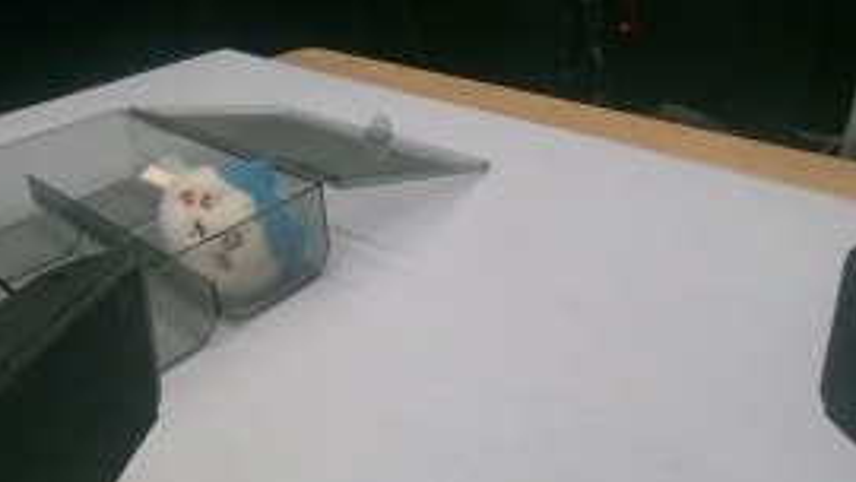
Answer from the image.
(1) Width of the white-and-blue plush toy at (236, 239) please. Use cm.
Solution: Roughly 6.1 cm
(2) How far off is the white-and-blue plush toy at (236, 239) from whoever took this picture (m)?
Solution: Roughly 0.272 m
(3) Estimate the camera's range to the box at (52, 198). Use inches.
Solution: Roughly 14.2 in
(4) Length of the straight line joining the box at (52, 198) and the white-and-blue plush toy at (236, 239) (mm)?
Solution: Roughly 151 mm
